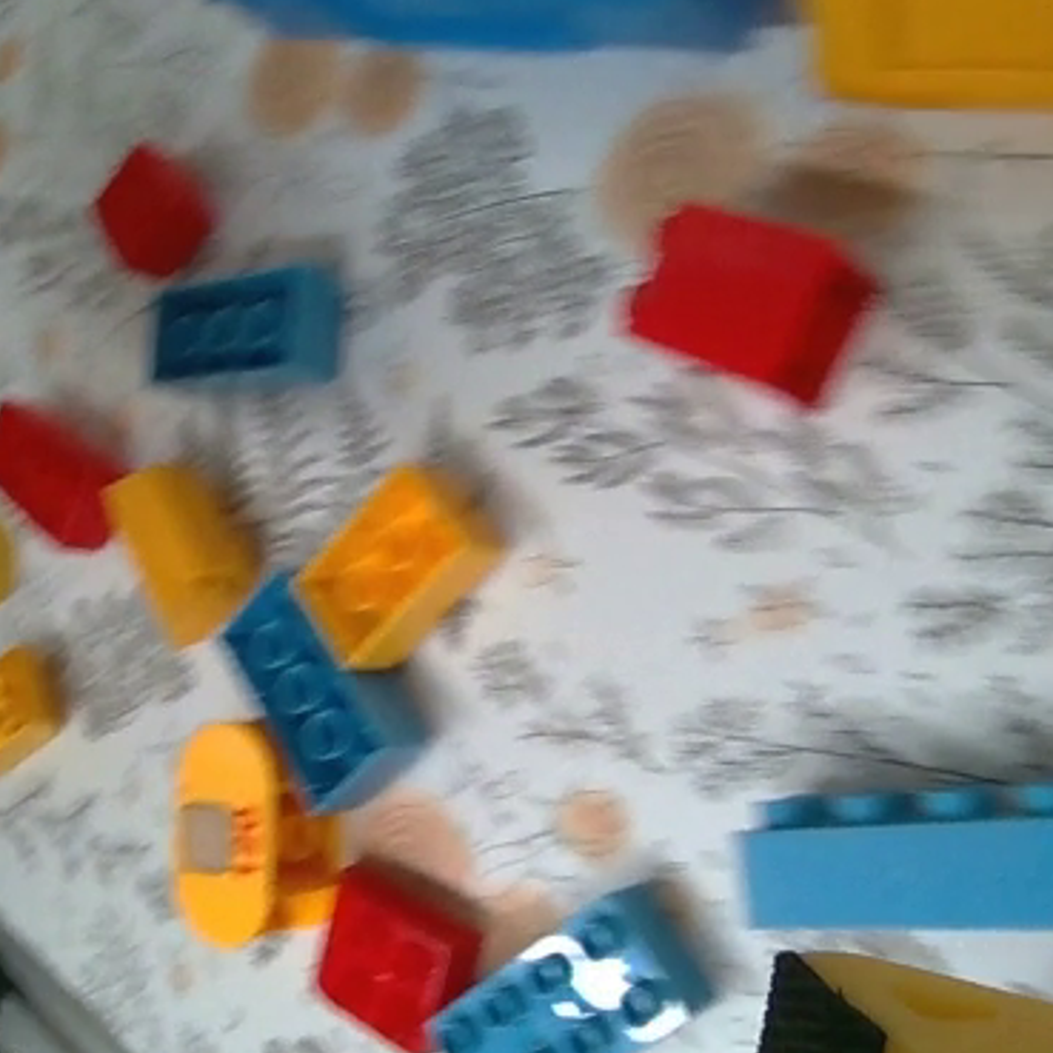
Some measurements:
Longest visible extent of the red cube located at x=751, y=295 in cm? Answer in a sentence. The overall length of the red cube located at x=751, y=295 works out to 4.4 centimeters.
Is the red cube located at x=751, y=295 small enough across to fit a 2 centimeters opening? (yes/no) no
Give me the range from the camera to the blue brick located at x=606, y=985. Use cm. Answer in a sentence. The estimated depth of the blue brick located at x=606, y=985 from the camera is 25.2 centimeters.
